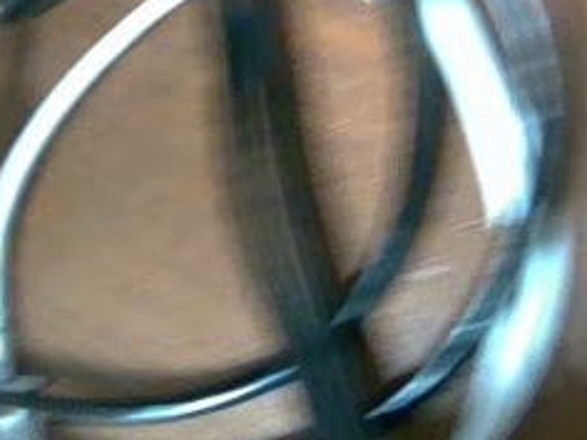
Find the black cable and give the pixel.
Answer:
(269, 185)

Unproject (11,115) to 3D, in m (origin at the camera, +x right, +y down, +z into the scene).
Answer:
(-0.051, -0.019, 0.147)

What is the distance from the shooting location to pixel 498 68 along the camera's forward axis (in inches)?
4.28

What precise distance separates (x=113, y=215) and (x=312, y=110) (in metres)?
0.04

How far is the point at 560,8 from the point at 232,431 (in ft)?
0.24

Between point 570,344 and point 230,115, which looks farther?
point 230,115

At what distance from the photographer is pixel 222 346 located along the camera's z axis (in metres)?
0.12

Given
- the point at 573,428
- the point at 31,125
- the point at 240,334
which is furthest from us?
the point at 31,125

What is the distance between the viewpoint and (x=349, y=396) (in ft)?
0.36

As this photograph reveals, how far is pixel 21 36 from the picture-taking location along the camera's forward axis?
0.488 feet

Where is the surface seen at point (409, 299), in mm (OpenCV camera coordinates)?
(16, 11, 109)

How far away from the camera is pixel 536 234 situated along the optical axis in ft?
0.34

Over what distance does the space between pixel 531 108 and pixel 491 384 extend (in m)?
0.04

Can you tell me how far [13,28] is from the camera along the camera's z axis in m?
0.15

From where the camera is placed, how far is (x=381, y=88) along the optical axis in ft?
0.38

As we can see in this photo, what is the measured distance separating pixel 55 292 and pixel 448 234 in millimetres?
68

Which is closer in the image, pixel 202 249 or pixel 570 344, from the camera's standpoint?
pixel 570 344

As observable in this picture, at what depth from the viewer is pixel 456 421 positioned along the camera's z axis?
103 mm
